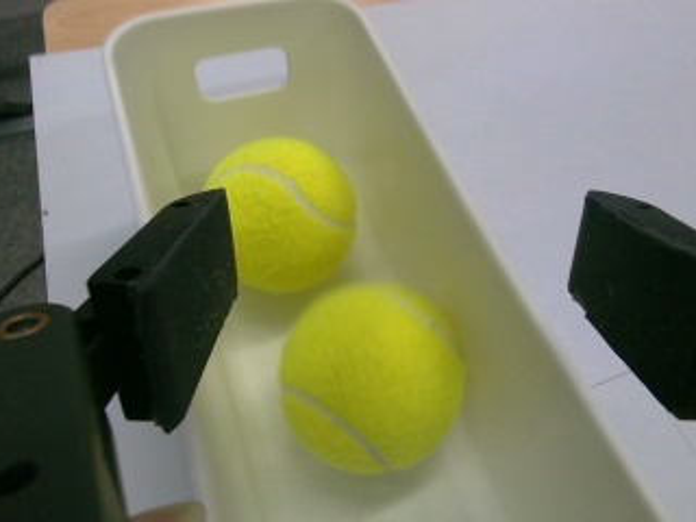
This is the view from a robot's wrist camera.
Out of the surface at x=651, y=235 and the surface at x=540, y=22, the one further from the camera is the surface at x=540, y=22.
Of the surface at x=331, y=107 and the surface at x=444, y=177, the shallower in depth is the surface at x=444, y=177.
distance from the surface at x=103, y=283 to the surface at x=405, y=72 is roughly 285mm
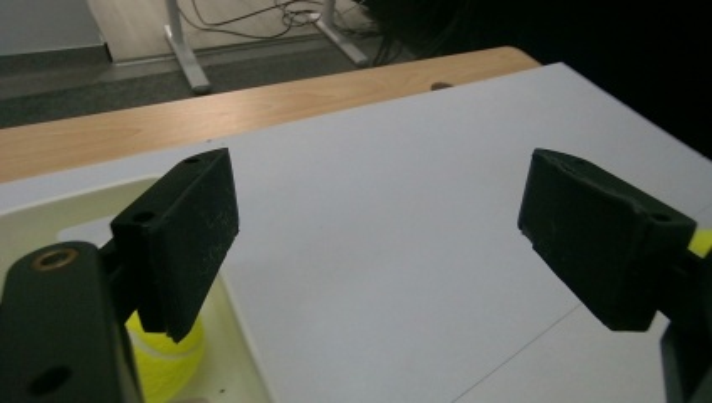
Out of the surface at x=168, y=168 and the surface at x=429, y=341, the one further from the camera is the surface at x=168, y=168.
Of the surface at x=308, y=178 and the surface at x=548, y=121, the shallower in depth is the surface at x=308, y=178.
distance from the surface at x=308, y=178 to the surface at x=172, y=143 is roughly 152mm
